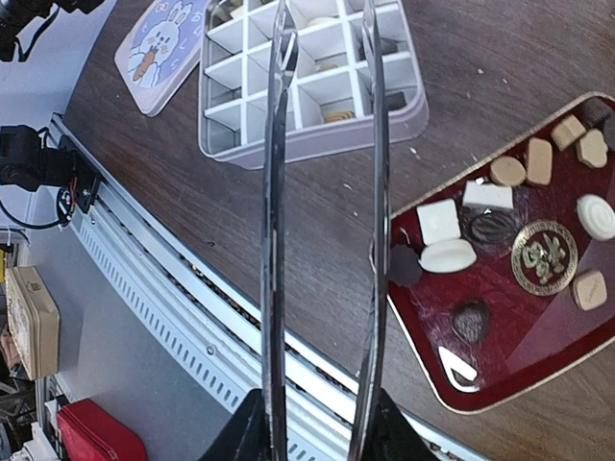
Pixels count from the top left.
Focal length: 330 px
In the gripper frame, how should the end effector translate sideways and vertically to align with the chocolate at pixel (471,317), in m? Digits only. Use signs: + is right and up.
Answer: [0.111, -0.054]
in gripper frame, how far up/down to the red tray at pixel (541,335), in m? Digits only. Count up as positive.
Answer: -0.067
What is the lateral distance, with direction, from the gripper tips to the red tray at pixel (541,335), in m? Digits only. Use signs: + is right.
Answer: 0.173
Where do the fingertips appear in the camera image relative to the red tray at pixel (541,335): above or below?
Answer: below
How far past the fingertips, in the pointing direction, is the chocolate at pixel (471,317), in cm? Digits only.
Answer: 10.2
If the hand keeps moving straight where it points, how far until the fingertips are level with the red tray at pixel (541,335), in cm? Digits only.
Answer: 8.6
